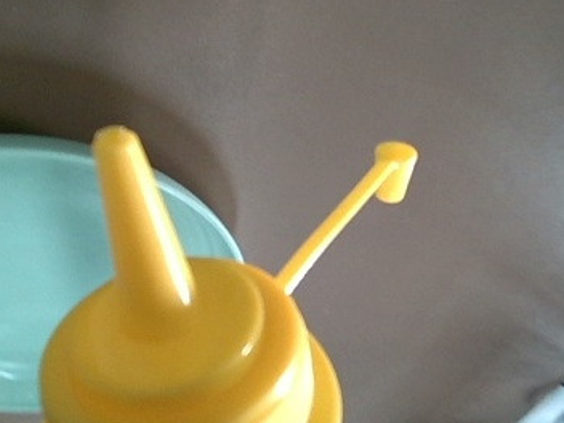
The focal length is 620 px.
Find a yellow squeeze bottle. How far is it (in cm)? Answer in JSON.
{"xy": [193, 391], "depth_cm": 8.6}
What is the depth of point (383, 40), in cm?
24.6
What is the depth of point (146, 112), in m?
0.249
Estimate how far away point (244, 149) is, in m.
0.272
